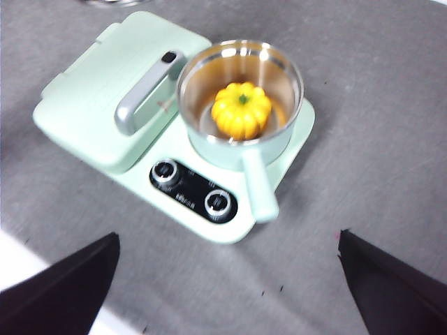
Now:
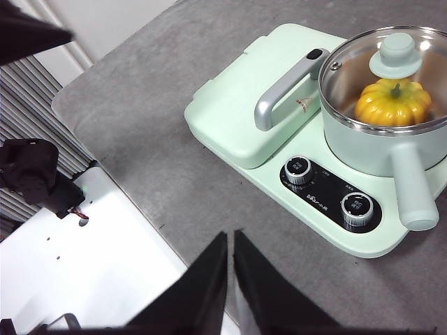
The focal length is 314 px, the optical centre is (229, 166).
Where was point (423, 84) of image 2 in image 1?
[265, 87]
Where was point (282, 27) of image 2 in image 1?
[136, 15]
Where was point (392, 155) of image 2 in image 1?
[242, 160]
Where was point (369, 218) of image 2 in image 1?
[228, 211]
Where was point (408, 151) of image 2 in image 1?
[254, 158]
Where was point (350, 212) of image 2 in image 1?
[212, 208]
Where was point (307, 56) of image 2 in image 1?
[162, 59]
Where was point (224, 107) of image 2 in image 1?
[81, 109]
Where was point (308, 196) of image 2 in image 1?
[176, 196]
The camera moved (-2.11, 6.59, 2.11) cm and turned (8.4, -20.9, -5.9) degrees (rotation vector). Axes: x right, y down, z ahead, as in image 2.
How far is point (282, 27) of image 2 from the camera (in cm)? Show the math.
Match in image 1: (136, 15)
Lens distortion: small
Corrected for the turn = (136, 15) rotated by (-8.4, 20.9, 5.9) degrees = (267, 70)
Disparity in y = 70 - 27 = 43 px
Pixels from centre = 70 - 166 = -96 px
Depth = (focal length · move down - pixels from centre · move ahead) / disparity = (314 · 6.59 - (-96) · 2.11) / 43 = (2069.26 - (-202.56)) / 43 = 2271.82 / 43 = 52.8 cm
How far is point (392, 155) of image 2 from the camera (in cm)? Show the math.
Match in image 1: (242, 160)
Lens distortion: small
Corrected for the turn = (242, 160) rotated by (-8.4, 20.9, 5.9) degrees = (363, 216)
Disparity in y = 216 - 155 = 61 px
Pixels from centre = 216 - 166 = 50 px
Depth = (focal length · move down - pixels from centre · move ahead) / disparity = (314 · 6.59 - 50 · 2.11) / 61 = (2069.26 - 105.5) / 61 = 1963.76 / 61 = 32.2 cm
